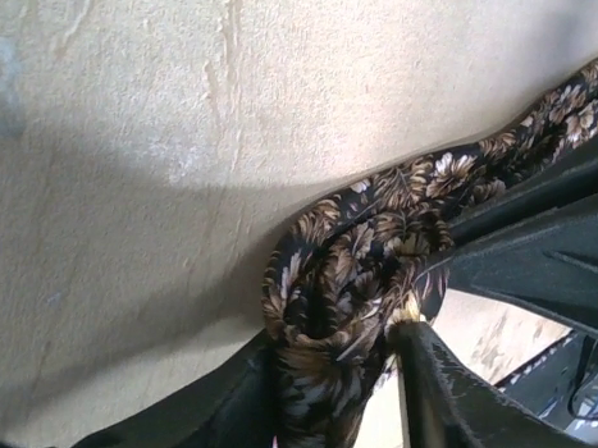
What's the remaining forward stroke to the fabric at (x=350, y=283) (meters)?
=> 0.017
